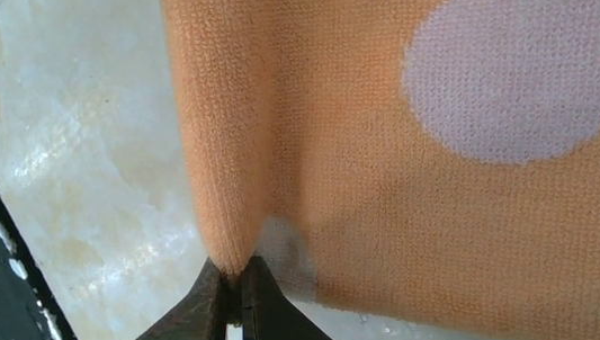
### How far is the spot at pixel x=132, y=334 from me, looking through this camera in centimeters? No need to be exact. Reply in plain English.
From where the picture was taken, the spot at pixel x=132, y=334 is about 20 cm away.

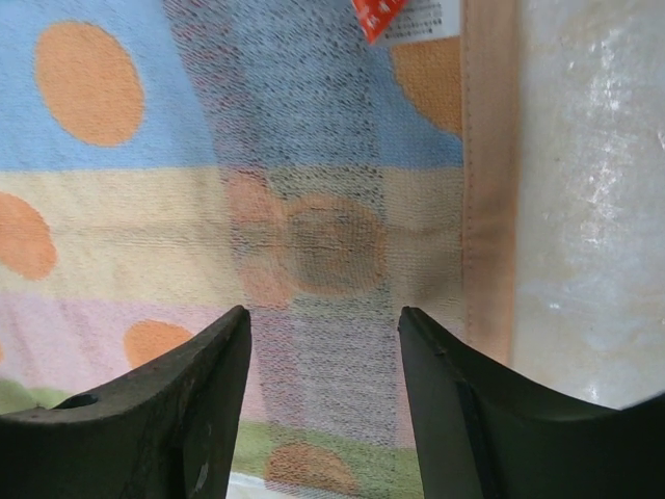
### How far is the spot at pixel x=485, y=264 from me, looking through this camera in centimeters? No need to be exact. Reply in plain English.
From where the picture was taken, the spot at pixel x=485, y=264 is about 15 cm away.

